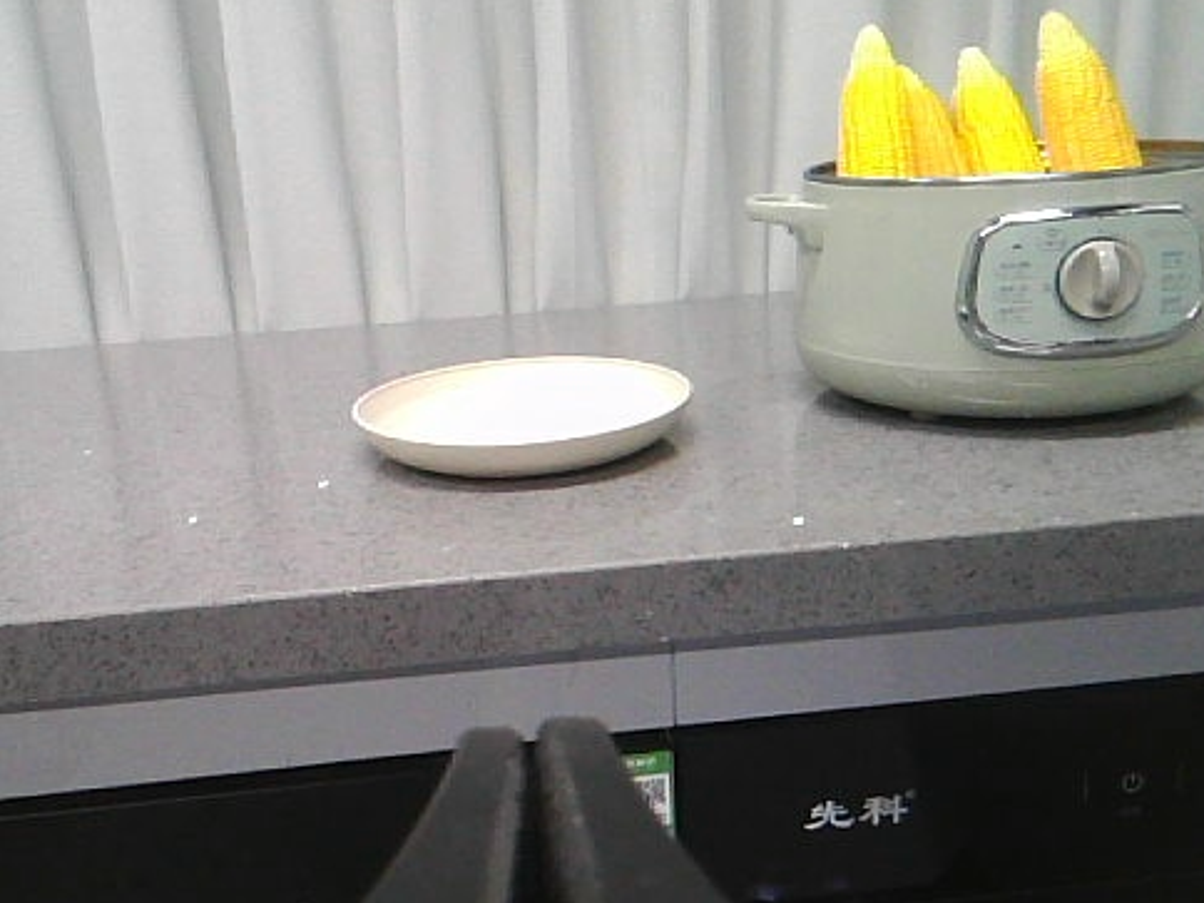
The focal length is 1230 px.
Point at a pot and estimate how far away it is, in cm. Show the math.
Pixel: (1060, 294)
Edge pixels: (1017, 174), (1034, 417)
Size in pixels = sqrt((1034 - 1017)**2 + (417 - 174)**2) = 244 px
Real size ~ 12.5 cm
Depth = focal length * real size / size in pixels = 1230 * 12.5 / 244 = 63.0 cm
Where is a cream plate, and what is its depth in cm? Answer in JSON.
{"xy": [496, 419], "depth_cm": 74.7}
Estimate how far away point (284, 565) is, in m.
0.559
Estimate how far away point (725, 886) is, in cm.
60.0
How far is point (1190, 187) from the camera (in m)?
0.618
